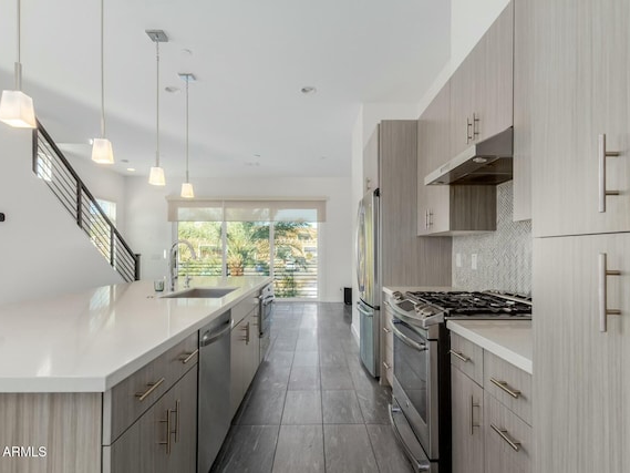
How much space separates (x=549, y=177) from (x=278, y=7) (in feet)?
7.29

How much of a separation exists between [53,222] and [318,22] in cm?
329

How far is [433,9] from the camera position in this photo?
7.83ft

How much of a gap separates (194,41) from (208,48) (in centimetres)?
13

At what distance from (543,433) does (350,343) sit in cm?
350

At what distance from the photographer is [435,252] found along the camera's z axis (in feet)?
9.64

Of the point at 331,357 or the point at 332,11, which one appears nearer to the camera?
the point at 332,11

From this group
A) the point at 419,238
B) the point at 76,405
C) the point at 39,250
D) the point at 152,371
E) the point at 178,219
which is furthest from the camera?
the point at 178,219

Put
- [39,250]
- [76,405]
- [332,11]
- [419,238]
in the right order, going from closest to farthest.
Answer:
[76,405] → [332,11] → [419,238] → [39,250]

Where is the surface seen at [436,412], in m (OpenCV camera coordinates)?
(0.60, 0.87, 1.67)

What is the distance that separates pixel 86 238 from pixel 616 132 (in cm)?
451

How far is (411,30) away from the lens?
2.63 m

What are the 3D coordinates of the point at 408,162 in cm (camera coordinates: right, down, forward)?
(81, -65, 296)

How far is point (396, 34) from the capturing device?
2676 mm

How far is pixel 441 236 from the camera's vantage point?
291 cm

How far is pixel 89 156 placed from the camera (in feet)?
21.7

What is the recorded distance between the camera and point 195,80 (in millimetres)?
3386

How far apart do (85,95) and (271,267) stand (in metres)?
4.85

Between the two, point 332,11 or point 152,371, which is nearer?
point 152,371

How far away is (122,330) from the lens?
4.45ft

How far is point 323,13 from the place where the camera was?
2429mm

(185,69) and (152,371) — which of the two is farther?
(185,69)

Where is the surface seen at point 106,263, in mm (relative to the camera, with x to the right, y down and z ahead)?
(-2467, 317, 4102)
